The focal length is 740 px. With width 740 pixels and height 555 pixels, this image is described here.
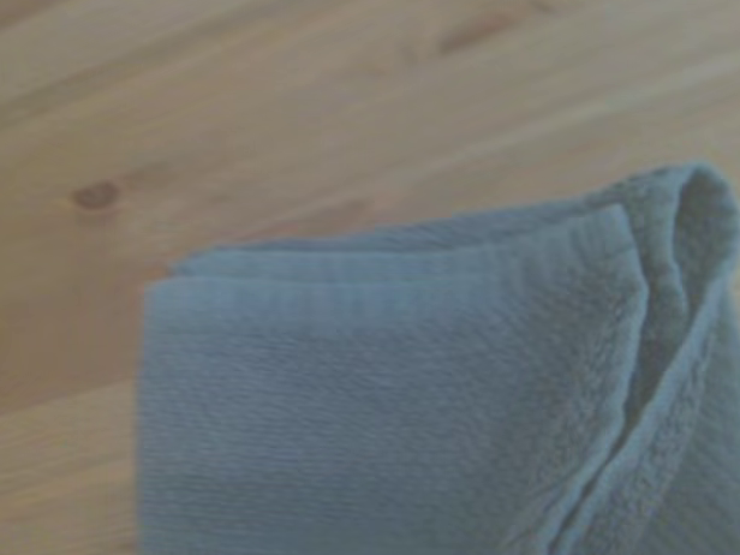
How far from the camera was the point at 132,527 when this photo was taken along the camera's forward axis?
0.928 feet

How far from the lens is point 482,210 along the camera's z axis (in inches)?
10.92

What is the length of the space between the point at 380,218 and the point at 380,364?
78 mm

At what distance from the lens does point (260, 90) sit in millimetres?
328

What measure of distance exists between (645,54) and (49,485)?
289mm

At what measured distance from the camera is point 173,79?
1.134ft

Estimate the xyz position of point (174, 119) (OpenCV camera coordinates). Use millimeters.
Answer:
(-89, -72, 338)

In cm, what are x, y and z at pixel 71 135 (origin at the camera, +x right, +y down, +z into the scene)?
(-14.2, -6.8, 35.5)

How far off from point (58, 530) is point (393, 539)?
0.156 m

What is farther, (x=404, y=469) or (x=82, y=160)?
(x=82, y=160)

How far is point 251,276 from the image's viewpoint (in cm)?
25.3

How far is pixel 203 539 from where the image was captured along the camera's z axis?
0.761 feet

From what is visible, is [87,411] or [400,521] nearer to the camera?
[400,521]

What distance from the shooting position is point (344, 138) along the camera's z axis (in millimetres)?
307

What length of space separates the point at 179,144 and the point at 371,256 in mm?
136

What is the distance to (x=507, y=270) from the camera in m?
0.229

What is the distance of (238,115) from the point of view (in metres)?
0.327

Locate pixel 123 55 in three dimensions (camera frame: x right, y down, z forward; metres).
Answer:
(-0.119, -0.107, 0.360)

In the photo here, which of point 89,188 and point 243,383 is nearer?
point 243,383

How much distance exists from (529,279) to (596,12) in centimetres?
12.7

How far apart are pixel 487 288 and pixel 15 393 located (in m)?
0.214
